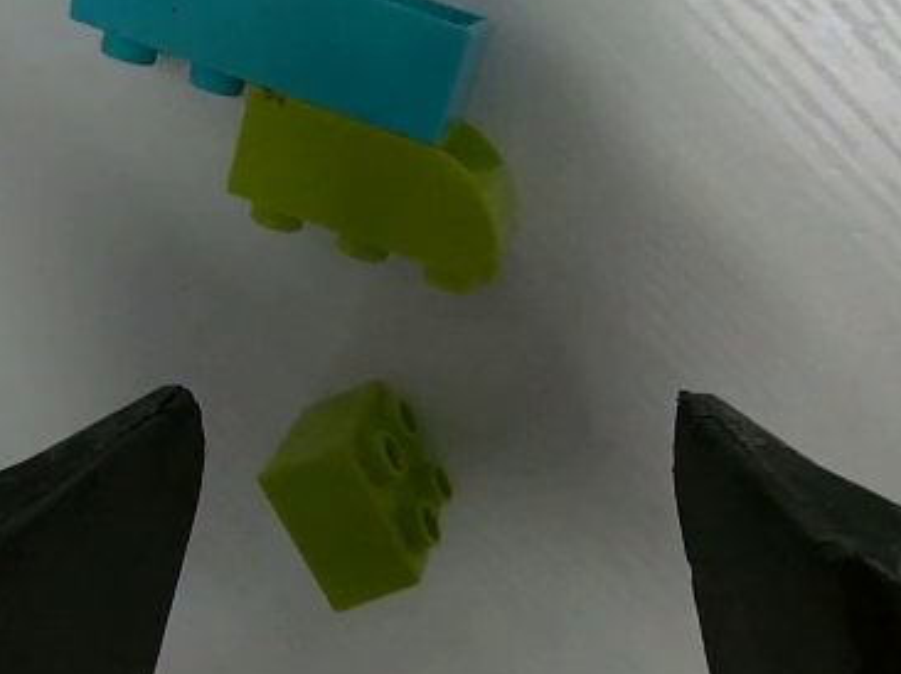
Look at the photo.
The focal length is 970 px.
Question: Moving your eyes downward from the top of the picture, which do you hit first: the rounded lime brick at x=370, y=190 or the small lime brick at x=358, y=493?
Answer: the rounded lime brick

Question: The cyan brick at x=284, y=25 should sit in the middle of the final image. Trimming is not allowed, only adding canvas: which side, left or right?
Answer: left

